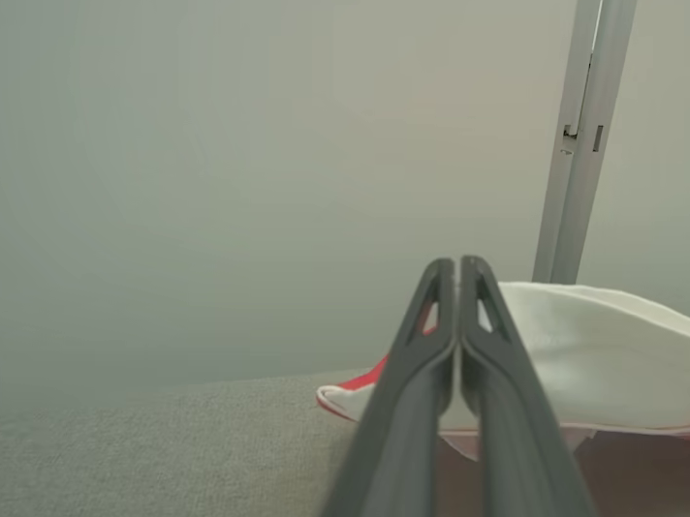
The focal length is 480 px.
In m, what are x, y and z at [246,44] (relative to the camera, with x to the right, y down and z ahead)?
(-0.101, -0.224, 0.510)

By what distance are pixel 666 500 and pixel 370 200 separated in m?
0.434

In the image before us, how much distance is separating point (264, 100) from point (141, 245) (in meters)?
0.227

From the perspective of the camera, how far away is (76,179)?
569 mm

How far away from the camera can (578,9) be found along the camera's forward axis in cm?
49.5

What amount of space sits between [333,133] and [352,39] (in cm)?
10.3

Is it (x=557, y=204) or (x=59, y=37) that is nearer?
(x=59, y=37)

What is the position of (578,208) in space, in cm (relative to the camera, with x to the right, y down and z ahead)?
(31.9, -6.9, 60.6)

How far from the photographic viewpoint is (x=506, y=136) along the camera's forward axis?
55.7 centimetres

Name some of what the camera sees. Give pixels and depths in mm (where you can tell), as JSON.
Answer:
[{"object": "metal post", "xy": [590, 95], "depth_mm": 540}, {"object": "garment", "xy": [640, 356]}]

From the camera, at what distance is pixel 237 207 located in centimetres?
58.8

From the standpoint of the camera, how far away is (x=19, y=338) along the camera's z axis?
0.654 meters

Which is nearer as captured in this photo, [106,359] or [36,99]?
[36,99]

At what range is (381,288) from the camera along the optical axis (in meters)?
0.644

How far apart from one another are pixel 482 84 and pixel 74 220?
1.608ft

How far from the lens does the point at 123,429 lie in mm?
332

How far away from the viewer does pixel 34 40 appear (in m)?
0.507

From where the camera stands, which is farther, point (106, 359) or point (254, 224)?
point (106, 359)
